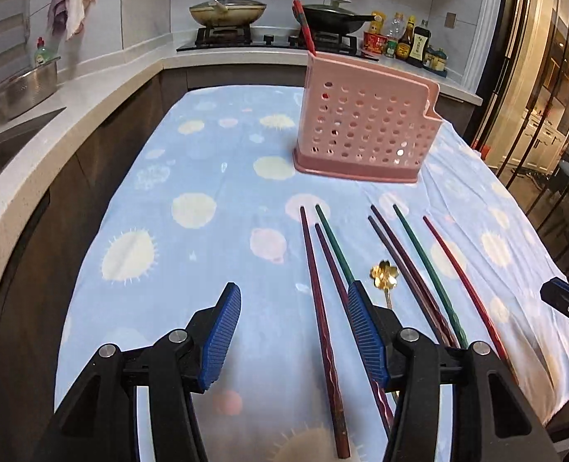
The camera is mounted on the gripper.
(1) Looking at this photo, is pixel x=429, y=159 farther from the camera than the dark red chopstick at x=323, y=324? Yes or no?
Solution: Yes.
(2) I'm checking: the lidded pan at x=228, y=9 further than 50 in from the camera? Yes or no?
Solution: No.
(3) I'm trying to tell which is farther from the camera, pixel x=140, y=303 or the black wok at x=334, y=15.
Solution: The black wok at x=334, y=15.
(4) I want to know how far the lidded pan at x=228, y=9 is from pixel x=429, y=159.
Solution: 33.8 in.
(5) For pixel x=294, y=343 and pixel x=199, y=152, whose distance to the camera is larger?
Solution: Pixel x=199, y=152.
